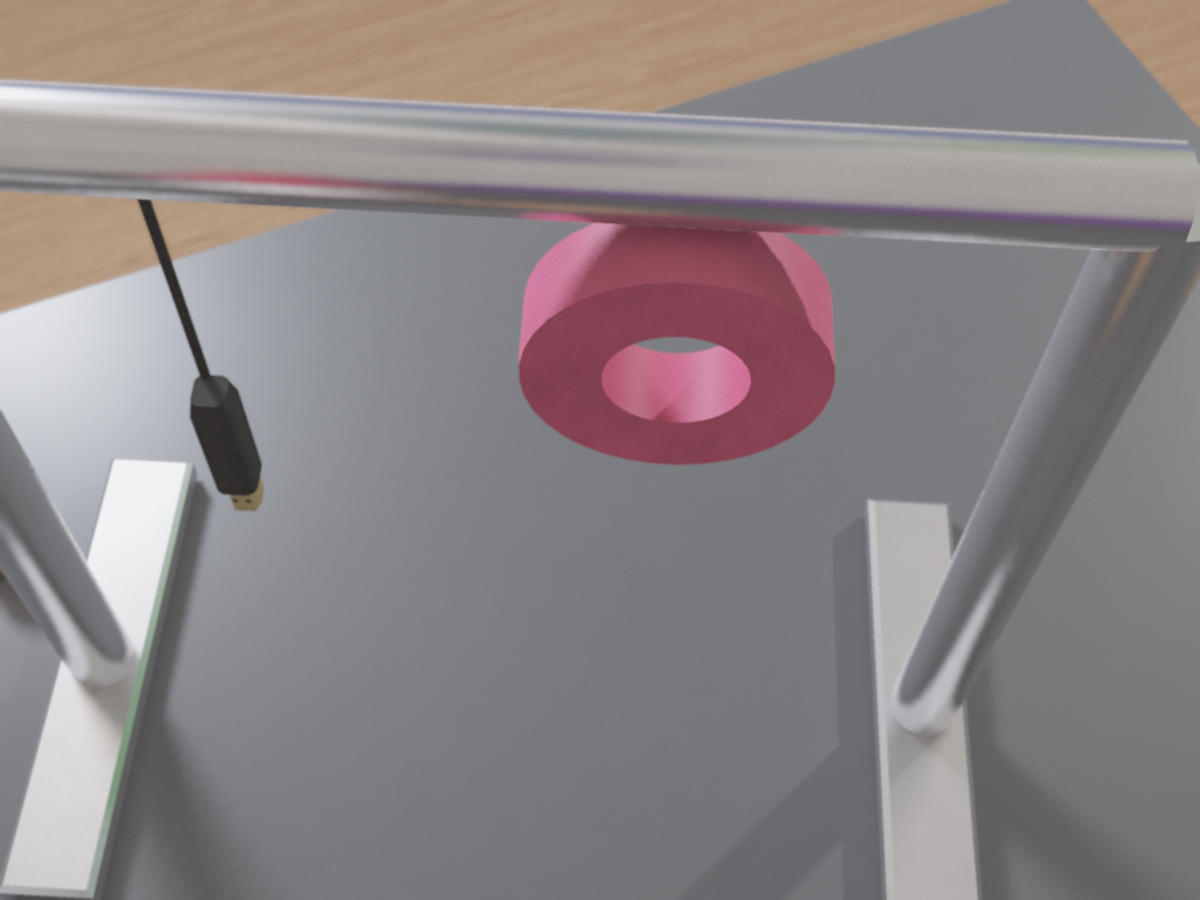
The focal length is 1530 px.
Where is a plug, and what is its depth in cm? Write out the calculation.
Position in the image: (227, 441)
Edge pixels: (202, 451), (252, 435)
Apparent span = sqrt((252 - 202)^2 + (451 - 435)^2) = 52 px
True span: about 1.3 cm
Distance from the camera = focal length * true span / apparent span = 1530 * 1.3 / 52 = 38.2 cm
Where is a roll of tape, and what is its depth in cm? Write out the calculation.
Position in the image: (683, 297)
Edge pixels: (521, 338), (833, 354)
Apparent span = sqrt((833 - 521)^2 + (354 - 338)^2) = 312 px
True span: about 6.5 cm
Distance from the camera = focal length * true span / apparent span = 1530 * 6.5 / 312 = 31.9 cm
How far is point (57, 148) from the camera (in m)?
0.29
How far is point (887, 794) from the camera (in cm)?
49.6
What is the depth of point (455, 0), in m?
1.84
